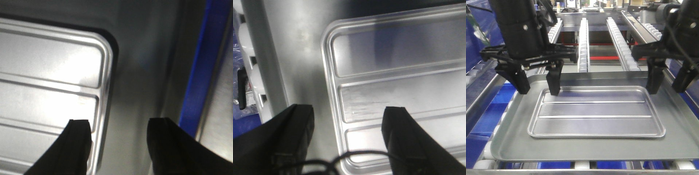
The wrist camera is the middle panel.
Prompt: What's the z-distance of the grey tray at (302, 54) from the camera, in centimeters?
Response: 16 centimeters.

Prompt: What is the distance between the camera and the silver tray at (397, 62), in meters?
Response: 0.16 meters.

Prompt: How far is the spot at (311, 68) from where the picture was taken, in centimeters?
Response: 17 centimeters.

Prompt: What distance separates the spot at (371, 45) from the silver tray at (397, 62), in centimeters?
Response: 3 centimeters.

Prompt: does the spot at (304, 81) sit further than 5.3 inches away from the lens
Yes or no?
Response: Yes.

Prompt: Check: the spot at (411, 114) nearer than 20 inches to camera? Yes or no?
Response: Yes.

